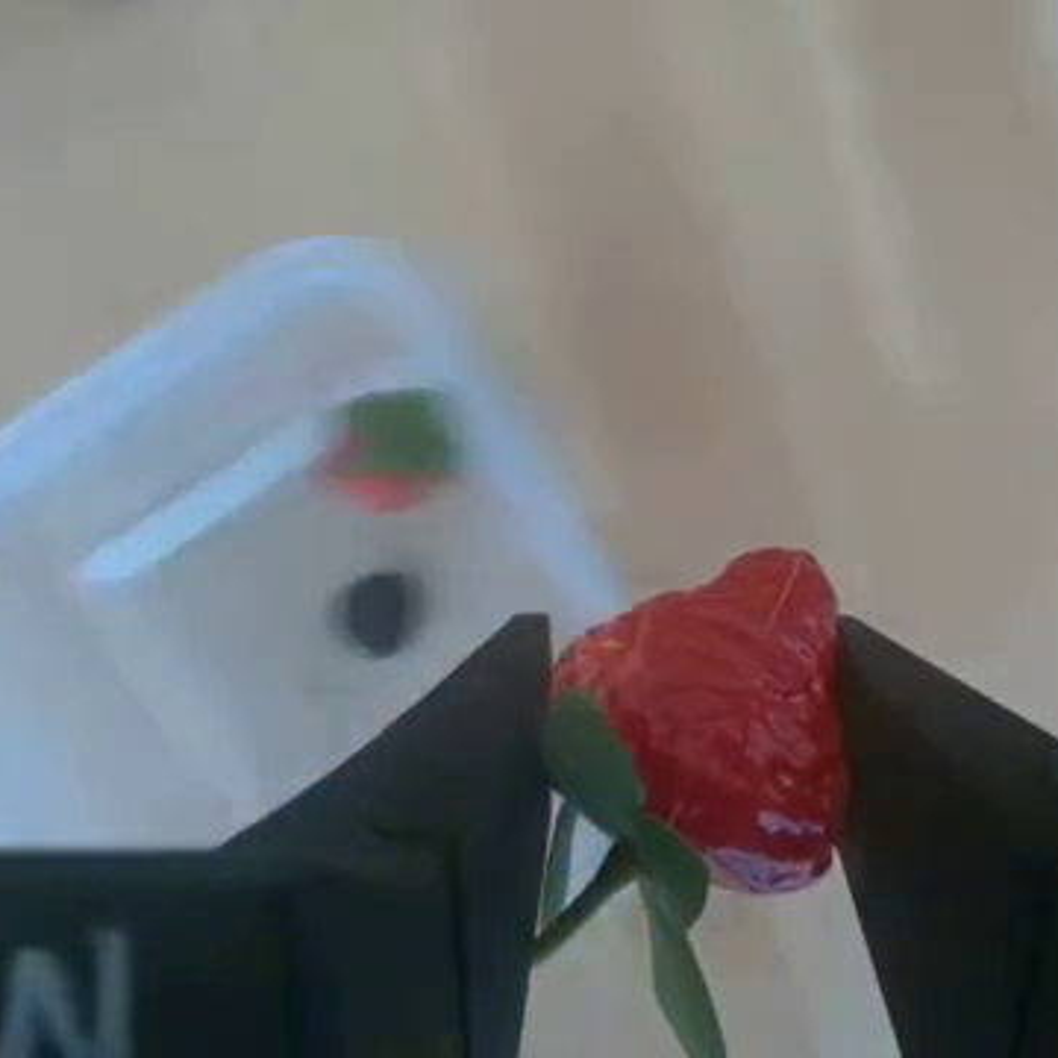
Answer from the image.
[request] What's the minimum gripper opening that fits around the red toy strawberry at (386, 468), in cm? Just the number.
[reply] 3.7
